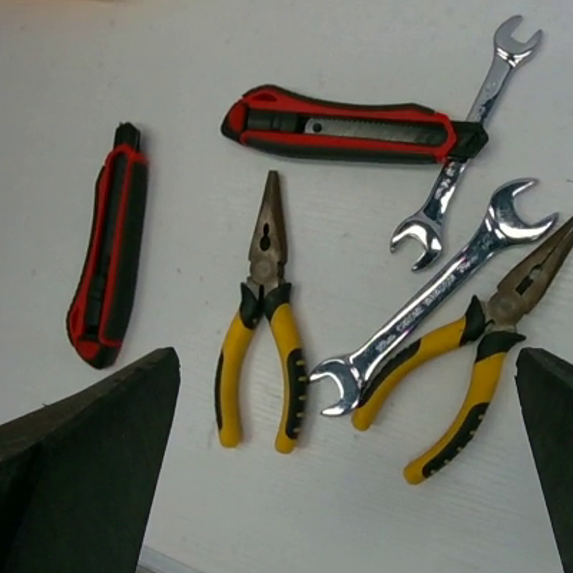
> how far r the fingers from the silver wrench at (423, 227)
0.17 metres
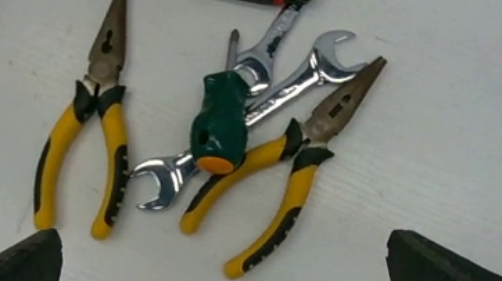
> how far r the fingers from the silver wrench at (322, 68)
0.22 metres
